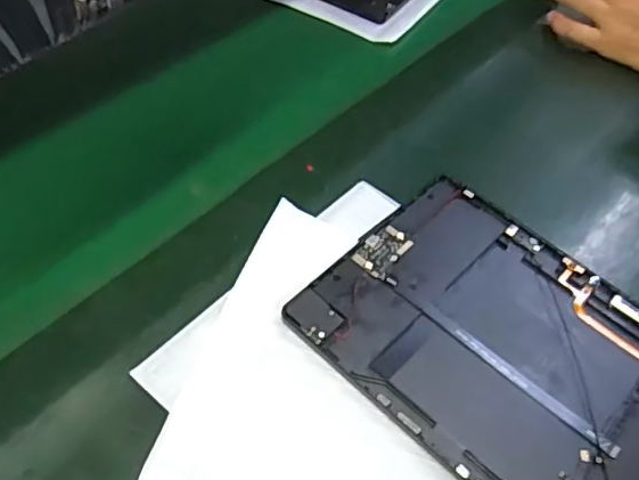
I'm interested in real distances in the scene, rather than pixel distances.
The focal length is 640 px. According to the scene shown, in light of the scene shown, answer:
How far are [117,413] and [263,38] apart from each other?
0.308 meters

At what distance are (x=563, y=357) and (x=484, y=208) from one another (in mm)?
110

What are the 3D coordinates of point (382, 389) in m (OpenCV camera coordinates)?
(0.033, 0.079, 0.336)

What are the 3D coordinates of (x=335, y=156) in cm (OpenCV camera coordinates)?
(1.1, -5.9, 45.4)

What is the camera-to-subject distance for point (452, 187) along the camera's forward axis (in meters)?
0.426

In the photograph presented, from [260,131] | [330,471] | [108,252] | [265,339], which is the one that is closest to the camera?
[330,471]

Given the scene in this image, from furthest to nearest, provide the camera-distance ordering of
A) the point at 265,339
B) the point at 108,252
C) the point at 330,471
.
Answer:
the point at 108,252
the point at 265,339
the point at 330,471

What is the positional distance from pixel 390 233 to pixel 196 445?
0.171 m

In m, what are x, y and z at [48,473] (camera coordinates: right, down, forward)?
(-0.129, 0.111, 0.306)

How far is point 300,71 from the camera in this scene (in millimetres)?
493

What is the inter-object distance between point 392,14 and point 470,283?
12.12 inches

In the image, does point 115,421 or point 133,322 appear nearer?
point 115,421

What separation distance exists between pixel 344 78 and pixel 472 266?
19.5cm

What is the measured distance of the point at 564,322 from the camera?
1.201 ft

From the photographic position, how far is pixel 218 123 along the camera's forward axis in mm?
457

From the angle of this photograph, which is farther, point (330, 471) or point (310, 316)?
point (310, 316)

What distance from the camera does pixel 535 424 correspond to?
1.081ft

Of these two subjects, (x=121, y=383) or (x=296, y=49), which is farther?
(x=296, y=49)

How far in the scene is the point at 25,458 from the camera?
30.8 centimetres

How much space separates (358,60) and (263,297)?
244 millimetres

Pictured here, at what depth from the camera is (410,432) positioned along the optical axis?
0.323 meters

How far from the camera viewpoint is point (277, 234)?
0.382m

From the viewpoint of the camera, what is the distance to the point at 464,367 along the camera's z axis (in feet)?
1.140
